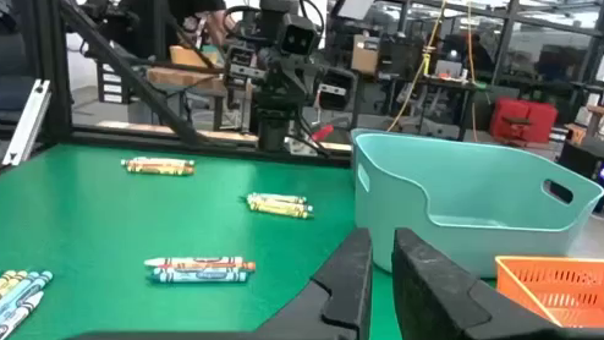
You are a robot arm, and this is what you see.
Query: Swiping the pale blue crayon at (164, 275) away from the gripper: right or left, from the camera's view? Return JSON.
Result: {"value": "left"}
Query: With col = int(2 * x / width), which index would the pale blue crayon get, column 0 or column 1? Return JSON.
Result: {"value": "column 0"}
